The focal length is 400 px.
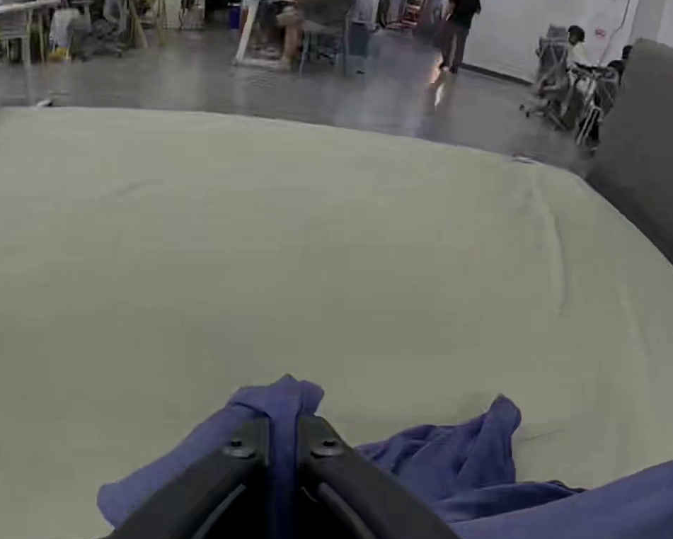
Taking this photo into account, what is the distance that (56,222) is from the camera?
0.515 metres

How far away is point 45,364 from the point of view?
340 millimetres

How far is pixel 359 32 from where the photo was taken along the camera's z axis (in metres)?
4.985

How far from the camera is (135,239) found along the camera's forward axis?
530 millimetres

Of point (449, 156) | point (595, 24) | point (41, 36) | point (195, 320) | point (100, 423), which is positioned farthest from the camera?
point (595, 24)

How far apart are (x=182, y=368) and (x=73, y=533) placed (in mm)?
198

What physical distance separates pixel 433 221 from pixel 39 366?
0.656m

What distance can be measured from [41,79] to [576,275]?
401.3cm

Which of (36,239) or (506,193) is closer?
(36,239)

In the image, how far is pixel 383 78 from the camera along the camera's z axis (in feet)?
14.096

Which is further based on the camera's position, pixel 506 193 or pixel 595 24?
pixel 595 24

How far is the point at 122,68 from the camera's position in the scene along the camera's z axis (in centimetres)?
311.4

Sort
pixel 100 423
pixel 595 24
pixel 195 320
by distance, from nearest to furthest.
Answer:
pixel 100 423, pixel 195 320, pixel 595 24

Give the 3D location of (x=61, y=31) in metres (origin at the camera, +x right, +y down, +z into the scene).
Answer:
(-2.795, -2.487, 3.025)

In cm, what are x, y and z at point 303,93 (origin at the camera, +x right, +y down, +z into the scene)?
(-24.3, -145.2, 312.5)

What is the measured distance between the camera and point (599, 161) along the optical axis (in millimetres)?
1122

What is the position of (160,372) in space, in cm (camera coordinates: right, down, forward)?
(-17.6, 10.8, 37.6)

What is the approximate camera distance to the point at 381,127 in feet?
9.136

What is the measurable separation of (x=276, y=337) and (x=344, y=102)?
3050 millimetres

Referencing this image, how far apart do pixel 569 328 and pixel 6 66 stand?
203.59 inches

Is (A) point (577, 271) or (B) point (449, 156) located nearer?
(A) point (577, 271)

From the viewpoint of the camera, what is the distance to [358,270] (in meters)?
0.575

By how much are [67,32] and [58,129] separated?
3.733 meters
